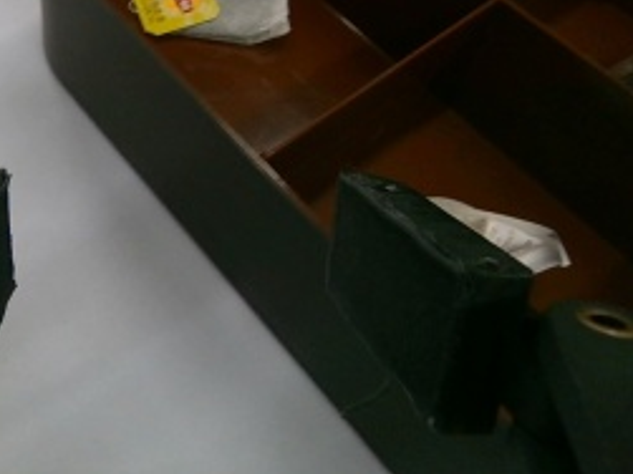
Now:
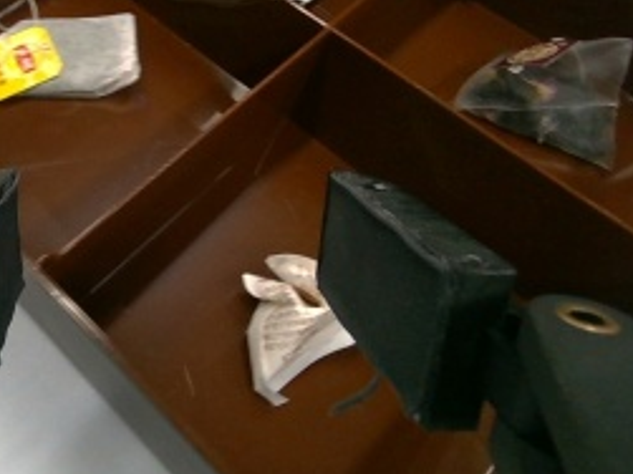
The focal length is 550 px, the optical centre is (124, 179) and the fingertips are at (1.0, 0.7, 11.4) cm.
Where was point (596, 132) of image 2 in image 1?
out of view
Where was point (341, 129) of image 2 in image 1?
[483, 102]
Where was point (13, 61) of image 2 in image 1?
[172, 1]
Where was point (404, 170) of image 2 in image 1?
[545, 145]
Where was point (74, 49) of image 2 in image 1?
out of view
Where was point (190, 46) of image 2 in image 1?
[333, 10]
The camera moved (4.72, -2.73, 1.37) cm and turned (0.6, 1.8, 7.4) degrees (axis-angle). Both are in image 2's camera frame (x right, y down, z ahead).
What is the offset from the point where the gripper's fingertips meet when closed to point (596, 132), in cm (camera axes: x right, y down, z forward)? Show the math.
Same point in image 1: out of view, so can't triangulate
Depth by eye: about 20.5 cm
Right of the camera: about 17.8 cm
Down from the camera: about -1.8 cm
Offset = (right, down, depth) - fingertips = (17.8, -1.8, 20.5) - (1.0, 0.7, 11.4) = (16.8, -2.5, 9.1) cm
Would closing now pinch that exact spot? no
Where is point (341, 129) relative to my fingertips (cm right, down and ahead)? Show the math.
Same point in image 1: (483, 102)
Lens distortion: small
With the camera's turn undone = (483, 102) rotated by (-0.6, -1.8, -7.4) degrees = (446, 66)
Parallax in x = 446 - 341 = 105 px
Pixels from centre = 446 - 124 = 322 px
Depth = (focal length * move right - pixels from centre * move ahead) / parallax = (550 * 4.72 - 322 * 1.37) / 105 = (2596 - 441.14) / 105 = 2154.86 / 105 = 20.5 cm
Right of the camera = (x - centre x) * depth / focal length = (341 - 124) * 20.5 / 550 = 8.1 cm
Down from the camera = (y - centre y) * depth / focal length = (129 - 179) * 20.5 / 550 = -1.9 cm
Offset = (right, down, depth) - fingertips = (8.1, -1.9, 20.5) - (1.0, 0.7, 11.4) = (7.1, -2.6, 9.1) cm
Would closing now pinch that exact spot? no
